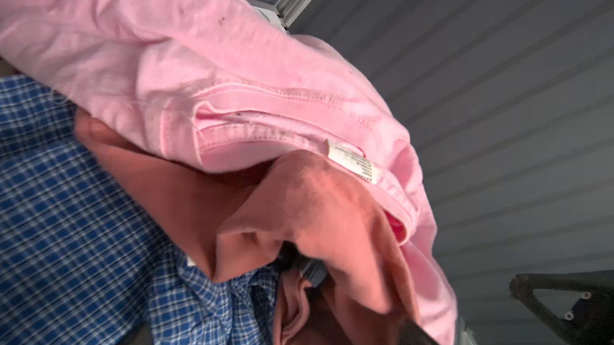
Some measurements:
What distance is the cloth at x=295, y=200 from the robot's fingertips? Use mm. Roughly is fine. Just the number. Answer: 47
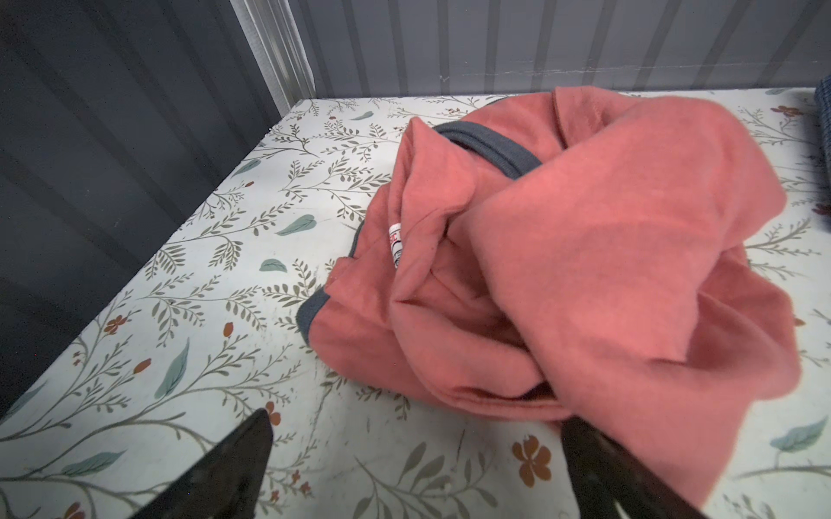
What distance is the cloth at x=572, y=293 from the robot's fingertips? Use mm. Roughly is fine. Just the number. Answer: 64
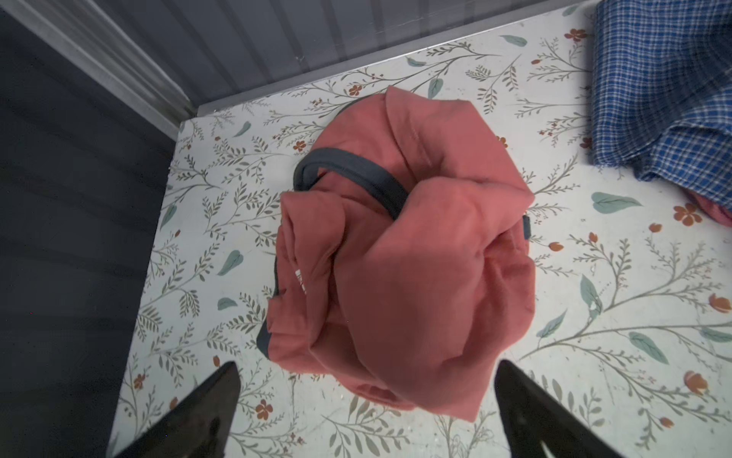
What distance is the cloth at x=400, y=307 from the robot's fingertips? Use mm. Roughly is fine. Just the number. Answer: 57
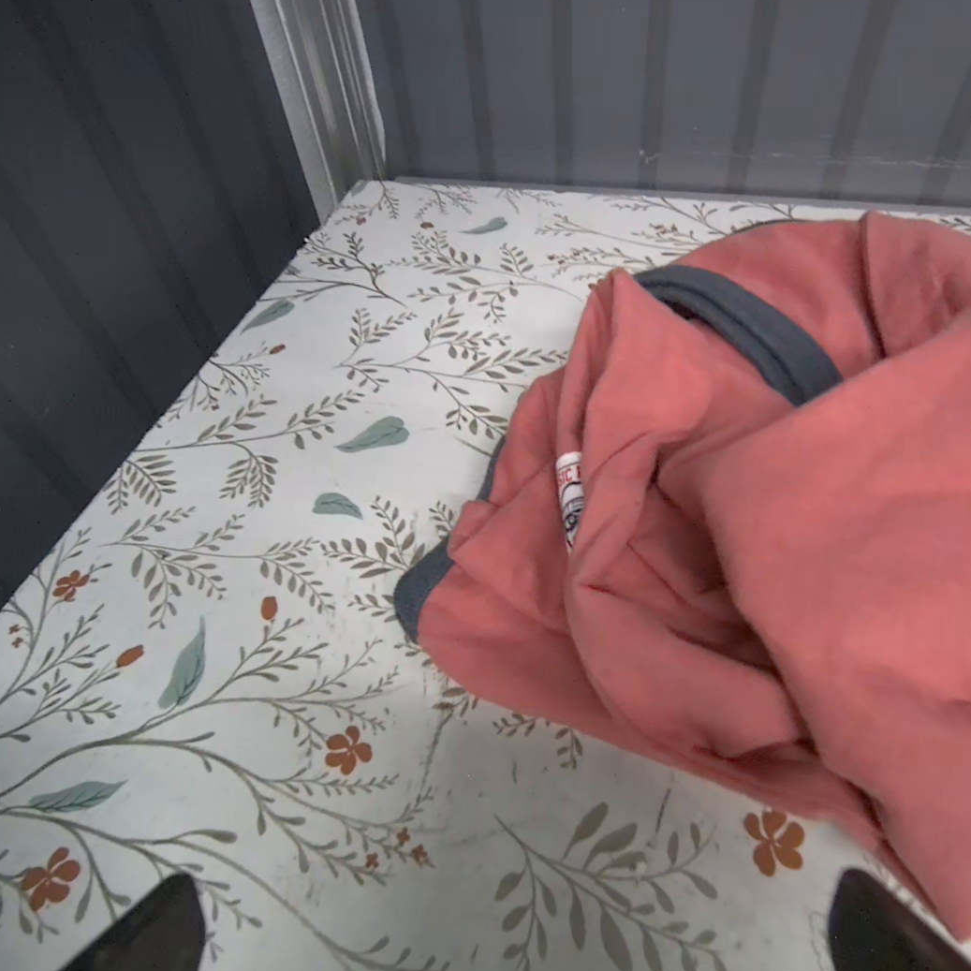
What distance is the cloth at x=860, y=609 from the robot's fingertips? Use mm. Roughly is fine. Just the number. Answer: 91
